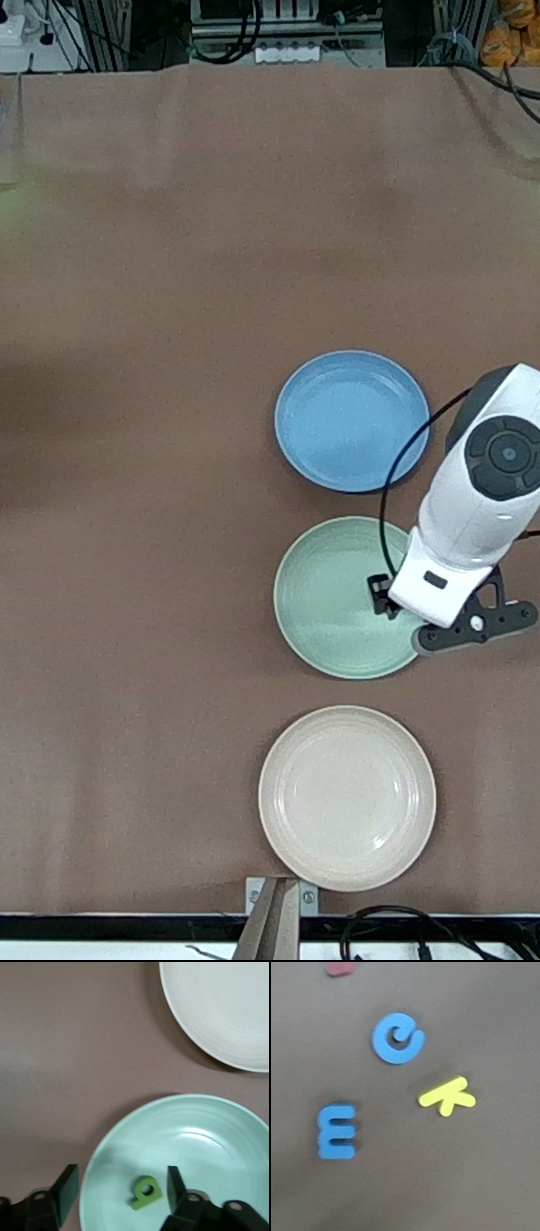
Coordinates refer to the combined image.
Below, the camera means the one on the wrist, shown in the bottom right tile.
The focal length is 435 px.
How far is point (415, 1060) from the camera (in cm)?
28.7
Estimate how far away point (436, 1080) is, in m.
0.29
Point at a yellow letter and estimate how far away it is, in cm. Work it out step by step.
Position in the image: (447, 1096)
Endpoints: (439, 1086), (452, 1112)
Size in pixels = √((452 − 439)² + (1112 − 1086)²) = 29 px
Real size ≈ 2.0 cm
Distance from the camera = focal length × real size / size in pixels = 435 × 2.0 / 29 = 30.0 cm
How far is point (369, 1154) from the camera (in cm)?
29.9
